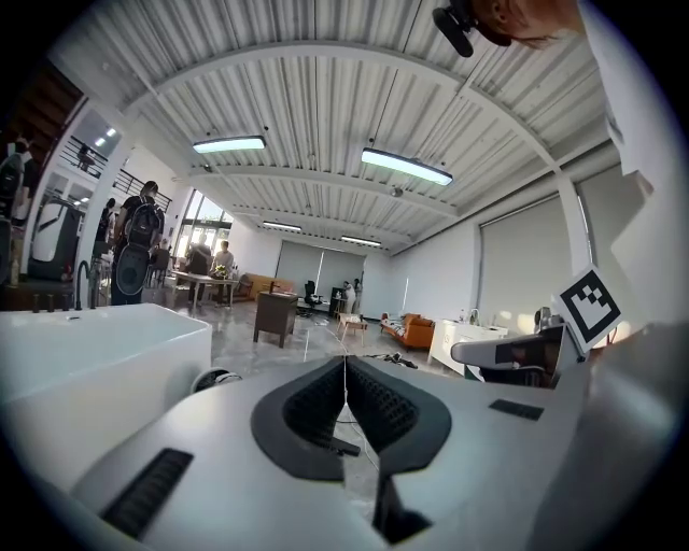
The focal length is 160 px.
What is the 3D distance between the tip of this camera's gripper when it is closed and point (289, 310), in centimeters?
238.4

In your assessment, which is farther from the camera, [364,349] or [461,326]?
[364,349]

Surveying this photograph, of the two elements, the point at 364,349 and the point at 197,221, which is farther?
the point at 197,221

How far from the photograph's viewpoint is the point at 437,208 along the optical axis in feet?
8.65

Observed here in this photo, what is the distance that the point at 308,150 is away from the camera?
81.18 inches

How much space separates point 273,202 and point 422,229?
13.196ft

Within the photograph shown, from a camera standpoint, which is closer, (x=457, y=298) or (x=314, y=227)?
(x=457, y=298)

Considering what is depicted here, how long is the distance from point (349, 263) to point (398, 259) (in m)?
1.62

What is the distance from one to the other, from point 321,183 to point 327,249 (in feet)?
8.66

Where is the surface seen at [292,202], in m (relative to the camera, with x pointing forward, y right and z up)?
(3.810, -1.261, 1.886)

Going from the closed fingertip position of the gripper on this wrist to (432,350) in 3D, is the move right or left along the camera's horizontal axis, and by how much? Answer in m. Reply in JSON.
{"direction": "right", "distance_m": 1.522}

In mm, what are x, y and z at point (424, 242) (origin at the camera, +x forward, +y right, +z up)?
(4168, 2273, 961)

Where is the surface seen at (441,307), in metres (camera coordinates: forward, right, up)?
(3.069, 2.079, -0.625)

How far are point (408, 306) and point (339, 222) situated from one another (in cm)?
310.9

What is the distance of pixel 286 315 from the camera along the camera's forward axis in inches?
88.60

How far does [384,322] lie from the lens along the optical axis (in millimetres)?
4288

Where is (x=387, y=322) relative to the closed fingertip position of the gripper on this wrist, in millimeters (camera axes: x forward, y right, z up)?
(4030, 1173, -1137)

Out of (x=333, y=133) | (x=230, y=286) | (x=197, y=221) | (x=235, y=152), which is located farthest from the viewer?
(x=197, y=221)

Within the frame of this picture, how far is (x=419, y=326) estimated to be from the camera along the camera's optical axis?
2.96 m

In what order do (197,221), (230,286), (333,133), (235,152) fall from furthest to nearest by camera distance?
(197,221), (230,286), (235,152), (333,133)

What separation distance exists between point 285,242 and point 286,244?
0.269ft

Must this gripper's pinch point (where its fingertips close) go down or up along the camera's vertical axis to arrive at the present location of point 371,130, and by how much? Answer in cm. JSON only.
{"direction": "up", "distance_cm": 187.0}

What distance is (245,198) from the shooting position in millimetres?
3736

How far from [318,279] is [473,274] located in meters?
3.97

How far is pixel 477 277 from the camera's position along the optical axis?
7.866 ft

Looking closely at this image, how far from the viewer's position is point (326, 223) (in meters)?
4.47

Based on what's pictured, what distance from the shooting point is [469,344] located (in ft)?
0.47
